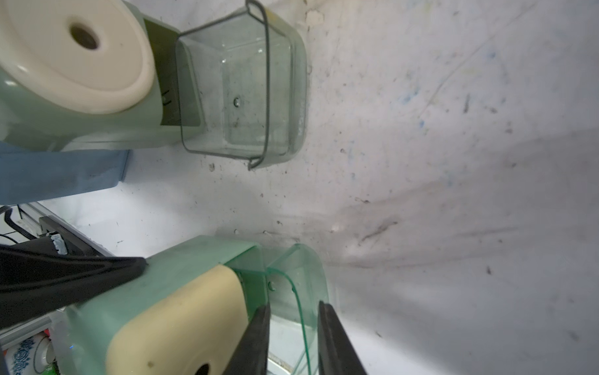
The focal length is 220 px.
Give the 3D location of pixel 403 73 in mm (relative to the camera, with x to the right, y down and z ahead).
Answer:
(39, -40, 84)

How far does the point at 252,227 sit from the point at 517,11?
0.137 metres

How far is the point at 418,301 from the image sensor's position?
0.317 ft

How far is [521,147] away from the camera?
7.3cm

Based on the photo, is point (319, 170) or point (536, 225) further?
point (319, 170)

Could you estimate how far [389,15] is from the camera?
0.083m

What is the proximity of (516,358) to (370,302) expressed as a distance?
0.053 m

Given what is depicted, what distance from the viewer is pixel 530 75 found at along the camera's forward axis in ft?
0.226

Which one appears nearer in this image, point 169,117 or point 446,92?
point 446,92

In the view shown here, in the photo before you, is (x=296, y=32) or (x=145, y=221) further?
(x=145, y=221)

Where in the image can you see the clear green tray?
(295, 276)

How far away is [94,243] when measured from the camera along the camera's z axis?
0.924 feet

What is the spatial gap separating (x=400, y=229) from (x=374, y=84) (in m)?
0.057

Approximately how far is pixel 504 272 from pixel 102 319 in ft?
0.478

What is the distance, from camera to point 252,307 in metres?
0.128

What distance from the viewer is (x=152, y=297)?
0.086 m

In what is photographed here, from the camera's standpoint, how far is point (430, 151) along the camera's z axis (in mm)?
85

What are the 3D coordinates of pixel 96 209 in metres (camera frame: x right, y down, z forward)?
(-0.245, 0.025, 0.260)
